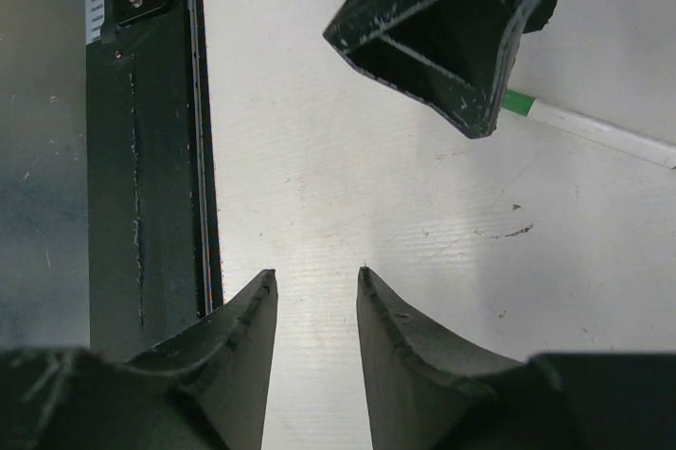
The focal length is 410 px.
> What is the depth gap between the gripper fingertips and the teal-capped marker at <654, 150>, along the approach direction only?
4.3 in
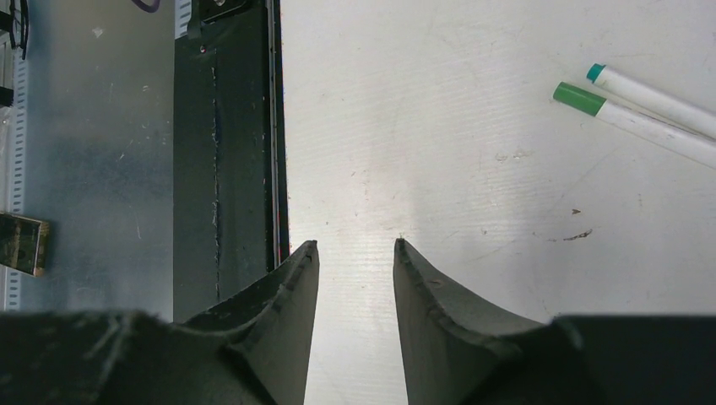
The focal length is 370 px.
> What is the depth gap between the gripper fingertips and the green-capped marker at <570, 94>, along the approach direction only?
5.2 in
